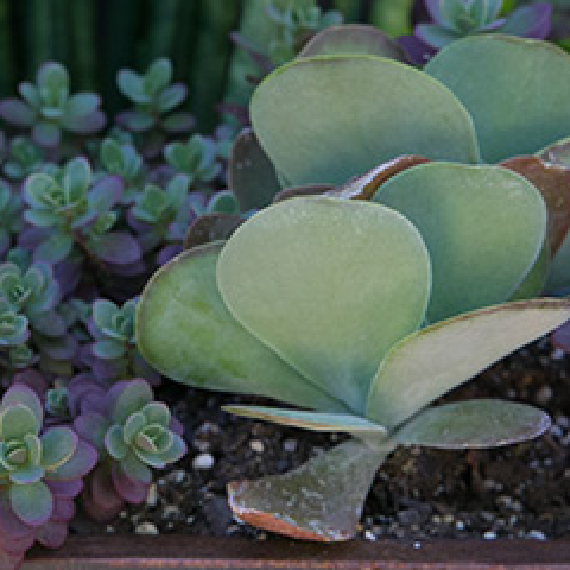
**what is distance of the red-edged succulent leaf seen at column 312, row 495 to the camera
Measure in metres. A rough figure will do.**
0.95 meters

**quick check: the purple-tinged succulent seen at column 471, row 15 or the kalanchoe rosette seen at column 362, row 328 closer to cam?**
the kalanchoe rosette

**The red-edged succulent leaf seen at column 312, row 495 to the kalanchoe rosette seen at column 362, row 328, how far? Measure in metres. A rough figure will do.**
0.09 meters

